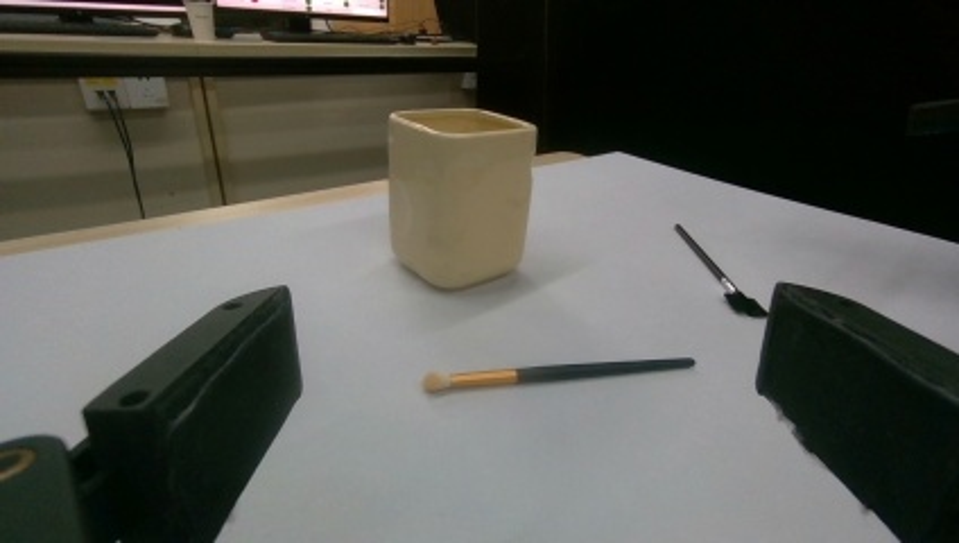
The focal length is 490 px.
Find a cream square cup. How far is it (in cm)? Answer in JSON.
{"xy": [460, 195], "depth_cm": 30.4}
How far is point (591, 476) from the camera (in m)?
0.212
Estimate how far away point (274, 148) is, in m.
1.476
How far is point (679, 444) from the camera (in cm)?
23.1
